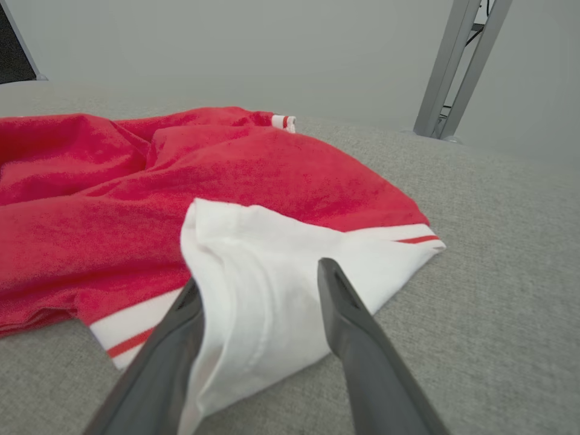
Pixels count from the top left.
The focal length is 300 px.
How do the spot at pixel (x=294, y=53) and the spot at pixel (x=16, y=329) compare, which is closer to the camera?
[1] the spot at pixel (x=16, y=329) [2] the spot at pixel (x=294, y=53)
[1] the spot at pixel (x=16, y=329)
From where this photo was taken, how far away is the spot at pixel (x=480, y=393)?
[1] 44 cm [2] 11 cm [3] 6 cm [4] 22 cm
[2] 11 cm
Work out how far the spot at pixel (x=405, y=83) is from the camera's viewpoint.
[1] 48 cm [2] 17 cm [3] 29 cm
[1] 48 cm
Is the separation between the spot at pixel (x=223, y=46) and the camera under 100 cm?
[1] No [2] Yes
[2] Yes
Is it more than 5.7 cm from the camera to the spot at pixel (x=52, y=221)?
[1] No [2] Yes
[2] Yes
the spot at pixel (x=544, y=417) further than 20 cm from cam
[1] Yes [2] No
[2] No
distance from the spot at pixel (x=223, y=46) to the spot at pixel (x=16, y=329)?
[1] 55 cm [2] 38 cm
[1] 55 cm
